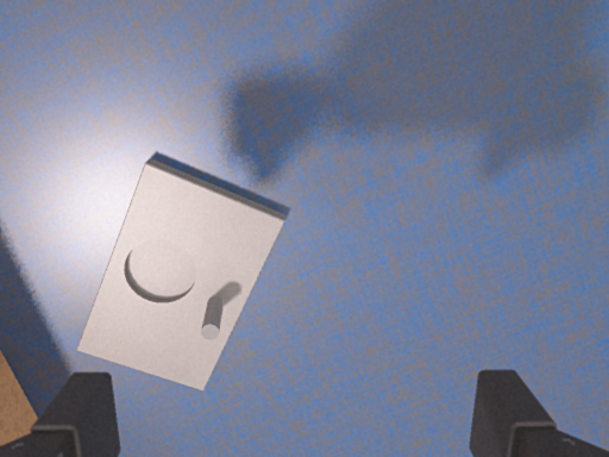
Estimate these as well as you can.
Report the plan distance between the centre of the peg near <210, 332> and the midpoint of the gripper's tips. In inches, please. approx. 1.7 inches
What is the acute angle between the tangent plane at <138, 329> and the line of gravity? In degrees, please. approx. 90 deg
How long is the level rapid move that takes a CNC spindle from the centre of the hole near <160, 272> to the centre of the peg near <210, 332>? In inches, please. approx. 1.2 inches
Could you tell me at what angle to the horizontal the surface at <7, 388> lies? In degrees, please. approx. 90 deg
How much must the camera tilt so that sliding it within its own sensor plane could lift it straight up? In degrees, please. approx. 69 deg
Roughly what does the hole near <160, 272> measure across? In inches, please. approx. 1.3 inches
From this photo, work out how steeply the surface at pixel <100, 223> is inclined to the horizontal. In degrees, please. approx. 0 deg
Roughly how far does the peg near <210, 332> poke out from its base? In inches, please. approx. 1.0 inches
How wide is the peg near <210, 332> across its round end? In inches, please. approx. 0.3 inches
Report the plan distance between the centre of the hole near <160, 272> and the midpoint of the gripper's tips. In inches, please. approx. 2.2 inches
